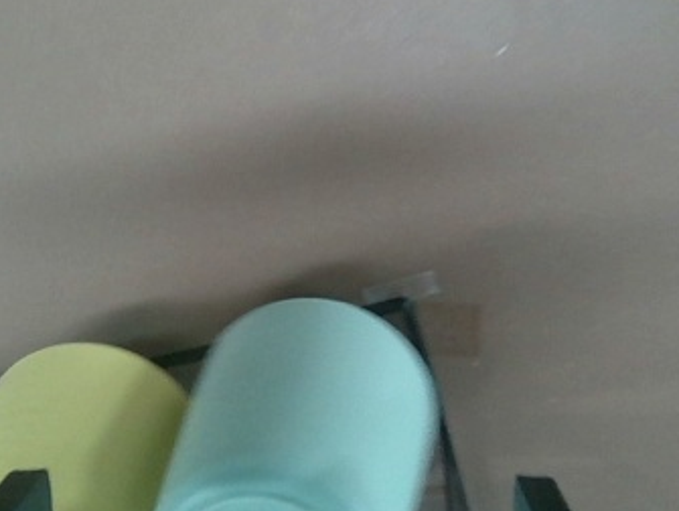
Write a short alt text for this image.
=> A blurry close-up of two pastel cup-like objects against a plain greyish-beige surface.
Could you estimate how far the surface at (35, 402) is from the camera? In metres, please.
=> 0.236
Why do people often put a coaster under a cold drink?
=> It keeps moisture from the glass from marking the table.
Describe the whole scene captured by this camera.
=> Two smooth, rounded objects, one yellow-green and one pale aqua, sit side by side near the bottom left, with thin dark edging behind them. The plain greyish-beige surface around them has soft shadows and some tape-like patches. Dark tips show at the bottom edge, and the picture is a little blurry.
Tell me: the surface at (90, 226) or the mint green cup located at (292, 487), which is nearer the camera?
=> mint green cup located at (292, 487)
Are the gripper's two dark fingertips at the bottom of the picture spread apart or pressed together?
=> Spread apart
